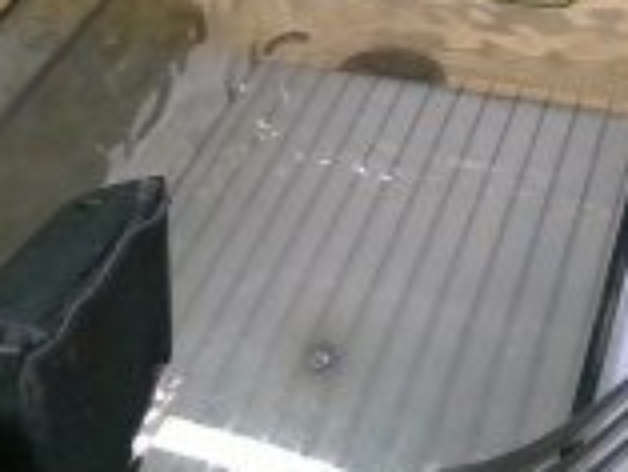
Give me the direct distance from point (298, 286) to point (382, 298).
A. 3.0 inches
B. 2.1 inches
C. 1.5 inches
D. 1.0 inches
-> D.
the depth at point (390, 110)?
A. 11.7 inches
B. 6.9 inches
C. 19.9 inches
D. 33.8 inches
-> A.
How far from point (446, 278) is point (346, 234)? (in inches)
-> 1.4 inches
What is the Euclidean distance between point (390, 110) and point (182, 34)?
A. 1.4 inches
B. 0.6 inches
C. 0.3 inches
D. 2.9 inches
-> D.
